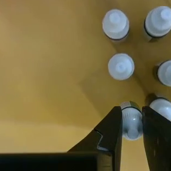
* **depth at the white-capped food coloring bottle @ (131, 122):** 10.0cm
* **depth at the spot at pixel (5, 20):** 16.8cm
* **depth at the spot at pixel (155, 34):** 11.1cm
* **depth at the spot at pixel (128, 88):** 15.0cm
